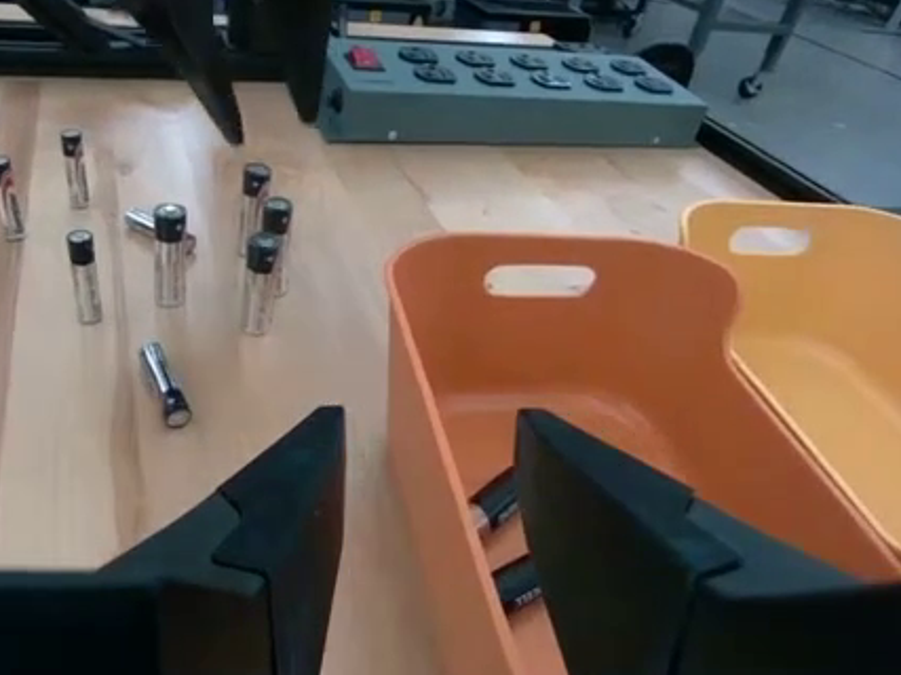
In 3D, how far are the fingertips from the silver-and-black battery at column 169, row 214? Tell me briefly. Answer: 21.9 cm, roughly.
Is the grey power strip at column 410, row 91 higher or lower than the gripper's aim point in the wrist camera, and by what distance? Answer in a sentence. Answer: You need 3.0 cm up.
Along the gripper's pointing direction, how far is the fingertip plane from the orange bin at column 606, row 355? Tell me briefly. Answer: 17.0 cm in the pointing direction.
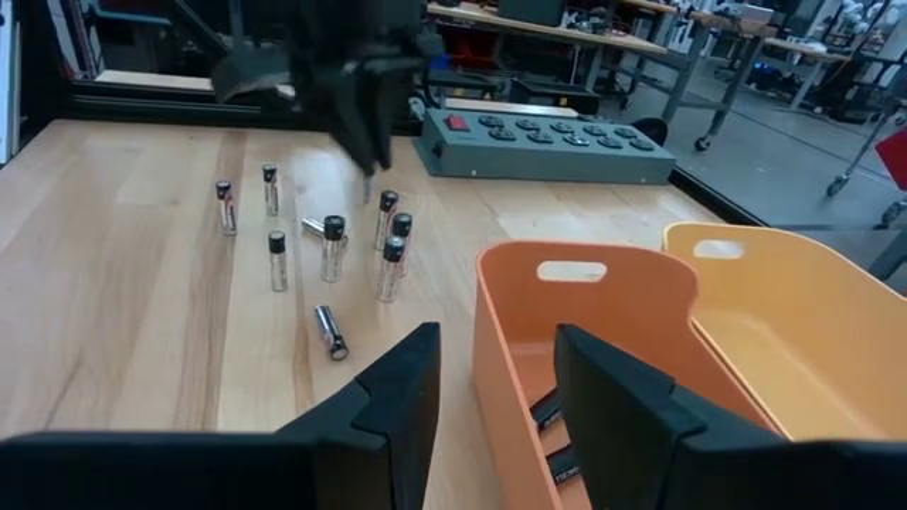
In 3D, how far are the fingertips from the orange bin at column 628, row 305? Tell me briefly. Answer: 21.4 cm, roughly.
Along the gripper's pointing direction, how far is the fingertip plane from the silver-and-black battery at column 394, row 245? Tell me briefly. Answer: 18.7 cm in the pointing direction.
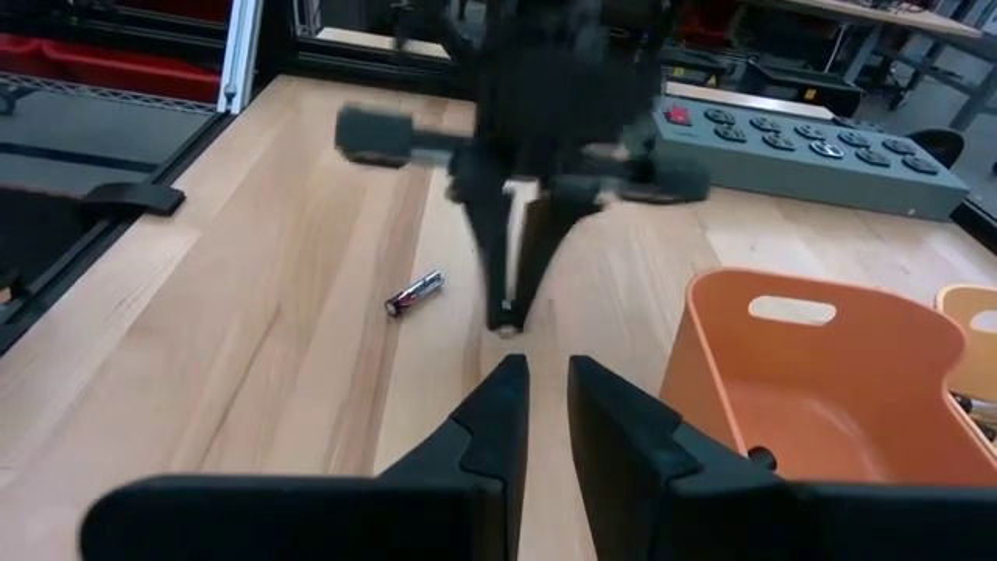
In 3D, how far are the fingertips from the battery at column 427, row 285? Tell me briefly. Answer: 21.5 cm, roughly.
Along the gripper's pointing direction, how far is the fingertip plane from the orange bin at column 821, row 391? Tell me briefly. Answer: 14.2 cm in the pointing direction.
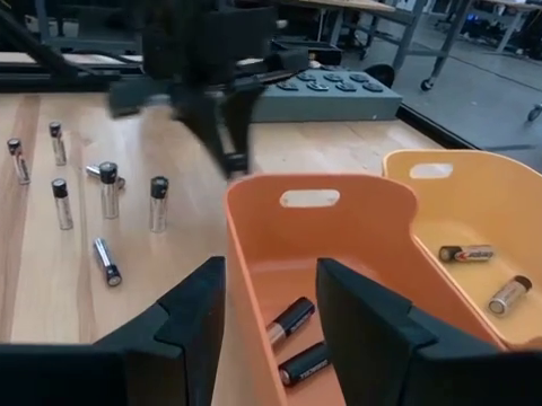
In 3D, how far are the fingertips from the silver-and-black battery at column 59, row 185? Tell me briefly. Answer: 22.6 cm, roughly.
Along the gripper's pointing direction, how far is the fingertip plane from the orange bin at column 305, row 218? Tell me briefly. Answer: 15.8 cm in the pointing direction.
